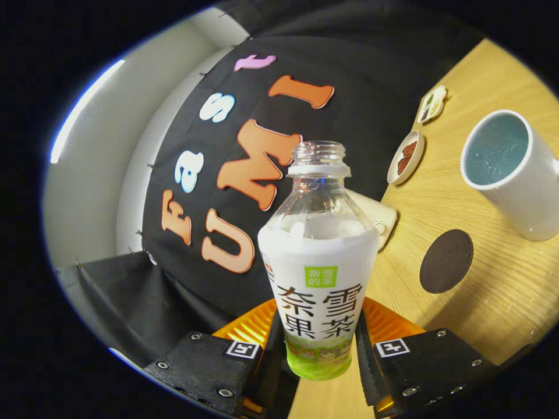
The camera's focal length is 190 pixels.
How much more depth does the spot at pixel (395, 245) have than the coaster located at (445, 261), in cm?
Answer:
16.9 cm
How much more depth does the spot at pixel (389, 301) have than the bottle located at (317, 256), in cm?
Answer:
15.4 cm
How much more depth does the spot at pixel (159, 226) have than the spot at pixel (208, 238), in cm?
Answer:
18.2 cm
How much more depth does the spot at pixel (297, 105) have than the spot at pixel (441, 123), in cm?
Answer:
37.6 cm
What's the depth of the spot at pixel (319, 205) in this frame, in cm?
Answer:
8.1 cm
